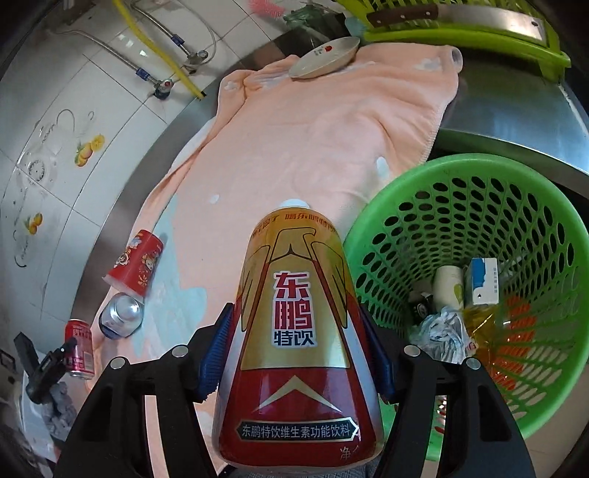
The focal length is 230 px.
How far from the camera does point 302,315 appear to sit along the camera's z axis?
8.8 centimetres

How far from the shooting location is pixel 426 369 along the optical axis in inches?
2.42

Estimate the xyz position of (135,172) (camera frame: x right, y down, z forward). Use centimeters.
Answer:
(-39.7, -19.6, 44.1)

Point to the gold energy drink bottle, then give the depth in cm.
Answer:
(295, 331), 8.3 cm

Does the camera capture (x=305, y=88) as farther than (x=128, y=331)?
Yes

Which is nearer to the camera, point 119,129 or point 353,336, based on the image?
point 353,336

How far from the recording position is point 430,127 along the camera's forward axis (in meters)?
0.172

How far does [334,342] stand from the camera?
79 mm

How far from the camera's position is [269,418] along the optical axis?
0.191 ft

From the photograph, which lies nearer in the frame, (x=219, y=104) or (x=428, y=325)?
(x=428, y=325)

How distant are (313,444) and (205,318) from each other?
19.4 centimetres

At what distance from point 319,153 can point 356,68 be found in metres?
0.231

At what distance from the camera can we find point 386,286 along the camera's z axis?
10.08 inches

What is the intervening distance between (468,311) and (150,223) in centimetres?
63.7

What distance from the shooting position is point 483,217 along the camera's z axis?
0.199 metres

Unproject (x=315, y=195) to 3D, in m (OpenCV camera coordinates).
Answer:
(0.020, -0.051, 0.206)

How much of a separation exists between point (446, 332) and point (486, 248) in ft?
0.465

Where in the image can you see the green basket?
(552, 235)

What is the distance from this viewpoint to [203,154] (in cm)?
46.7
